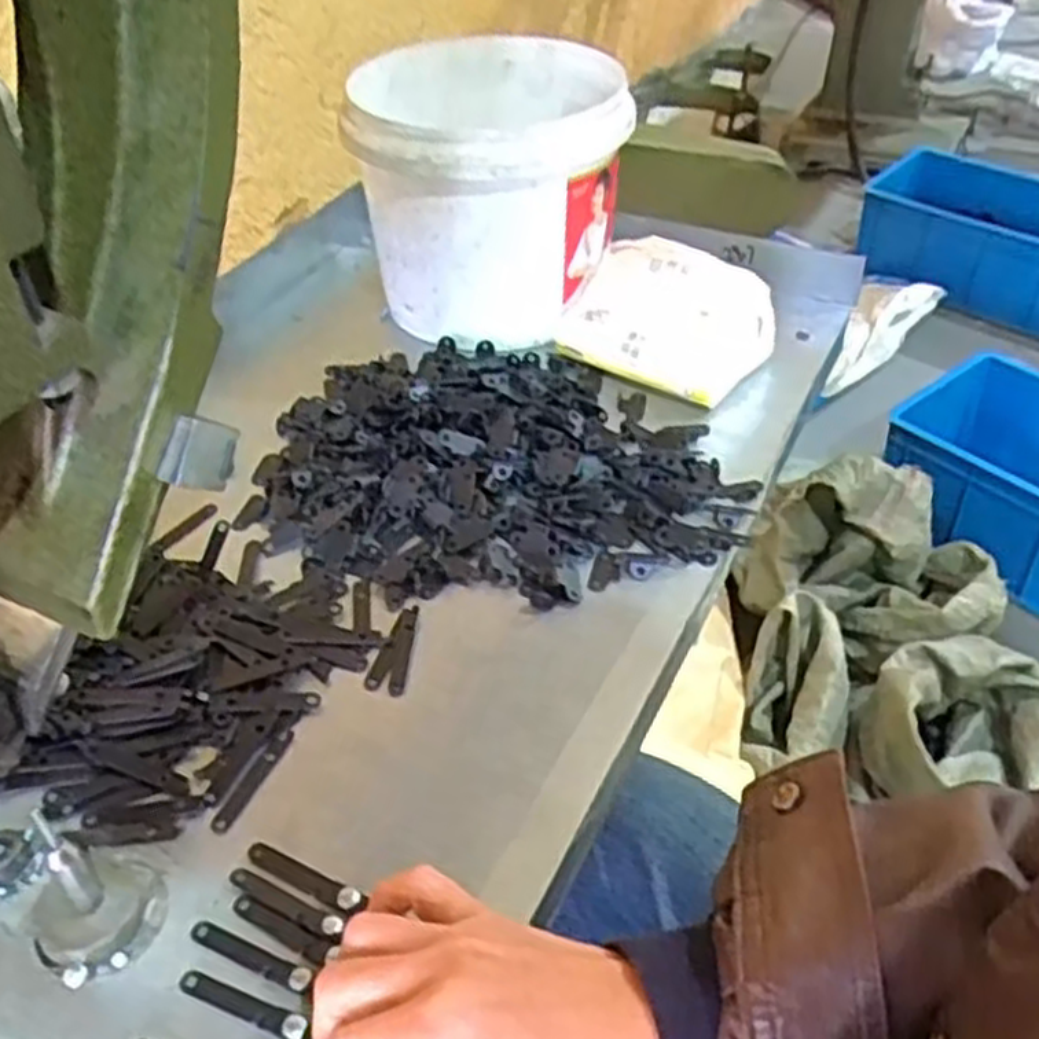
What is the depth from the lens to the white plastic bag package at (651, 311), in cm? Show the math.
Edges: (587, 284), (768, 358)
Physical span across the view ≈ 12.5 cm
Span in the image = √((768 - 587)² + (358 - 284)²) = 196 px
Focal length ≈ 1040 px
Distance from the camera = focal length × physical span / span in the image = 1040 × 12.5 / 196 = 66.3 cm
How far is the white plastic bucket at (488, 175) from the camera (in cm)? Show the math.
Edges: (500, 36), (500, 350)
Physical span across the view ≈ 21.6 cm
Span in the image = 350 - 36 = 314 px
Distance from the camera = focal length × physical span / span in the image = 1040 × 21.6 / 314 = 71.5 cm
